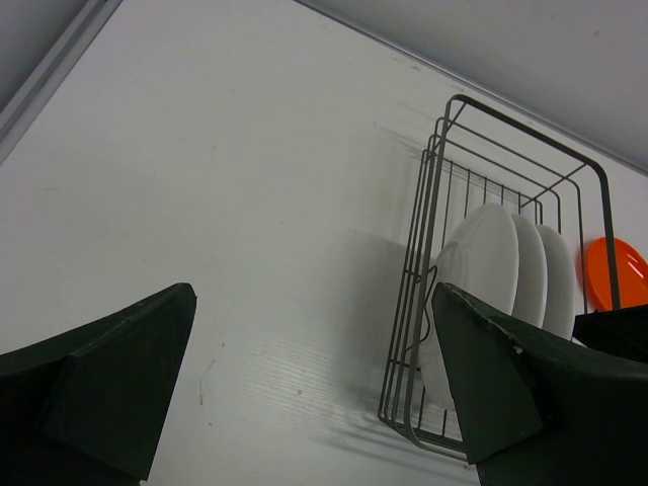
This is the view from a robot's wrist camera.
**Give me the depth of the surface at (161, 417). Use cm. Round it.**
12

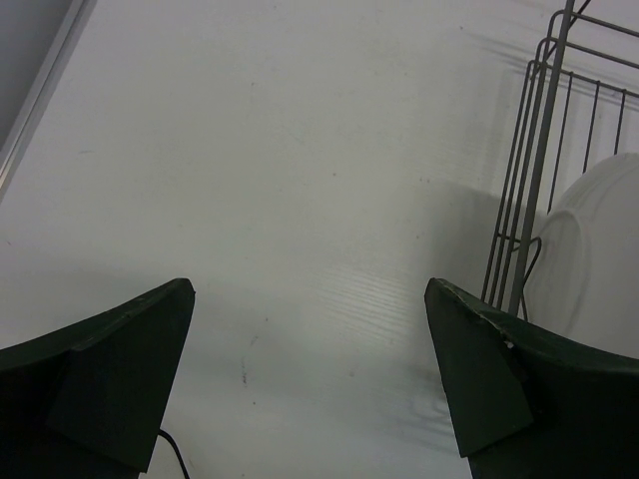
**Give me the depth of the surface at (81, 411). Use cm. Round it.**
8

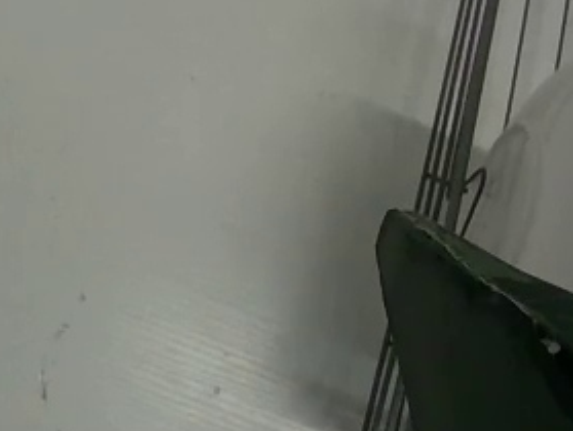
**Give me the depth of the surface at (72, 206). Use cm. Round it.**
45

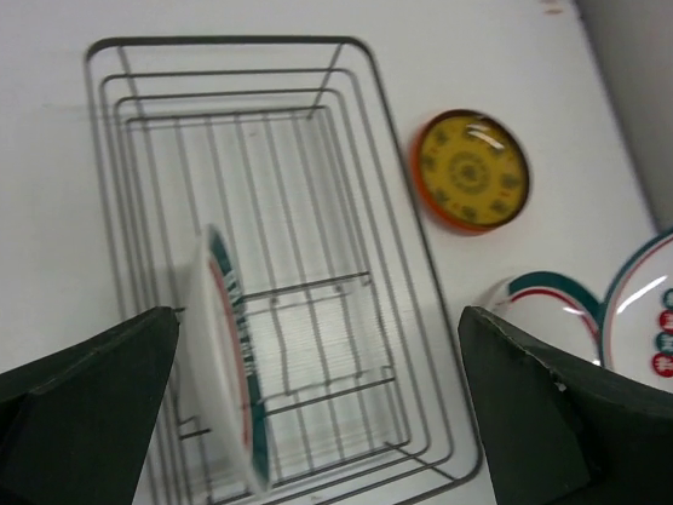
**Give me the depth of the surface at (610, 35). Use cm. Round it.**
72

